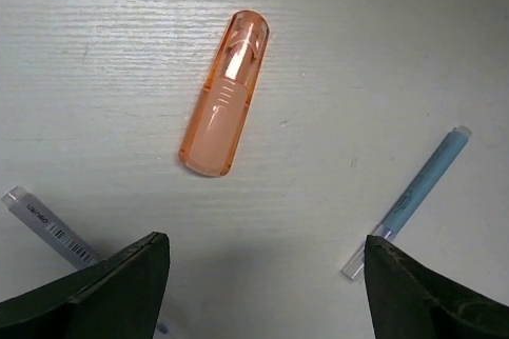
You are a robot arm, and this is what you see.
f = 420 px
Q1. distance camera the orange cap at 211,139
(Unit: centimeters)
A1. In camera coordinates, the orange cap at 211,139 has a depth of 20.6 centimeters.

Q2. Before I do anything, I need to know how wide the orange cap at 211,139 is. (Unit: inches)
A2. Edge to edge, the orange cap at 211,139 spans 1.0 inches.

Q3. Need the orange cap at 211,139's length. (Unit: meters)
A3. The length of the orange cap at 211,139 is about 0.085 meters.

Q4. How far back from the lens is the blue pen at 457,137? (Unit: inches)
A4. The camera sees the blue pen at 457,137 at a depth of 10.2 inches.

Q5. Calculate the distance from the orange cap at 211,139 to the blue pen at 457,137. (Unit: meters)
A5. The orange cap at 211,139 and the blue pen at 457,137 sit about 0.155 meters from each other.

